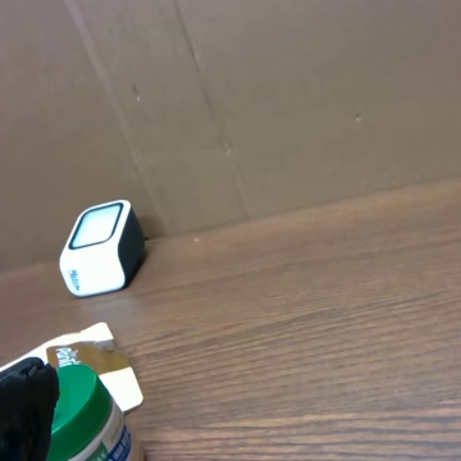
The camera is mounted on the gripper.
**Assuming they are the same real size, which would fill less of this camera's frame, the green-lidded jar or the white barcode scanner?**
The white barcode scanner.

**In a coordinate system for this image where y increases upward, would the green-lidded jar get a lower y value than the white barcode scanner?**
Yes.

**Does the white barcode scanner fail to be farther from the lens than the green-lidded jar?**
No.

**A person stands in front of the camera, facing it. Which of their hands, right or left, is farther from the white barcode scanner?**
Left.

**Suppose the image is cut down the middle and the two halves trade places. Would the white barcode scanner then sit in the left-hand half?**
No.

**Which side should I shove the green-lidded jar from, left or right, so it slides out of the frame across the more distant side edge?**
Left.

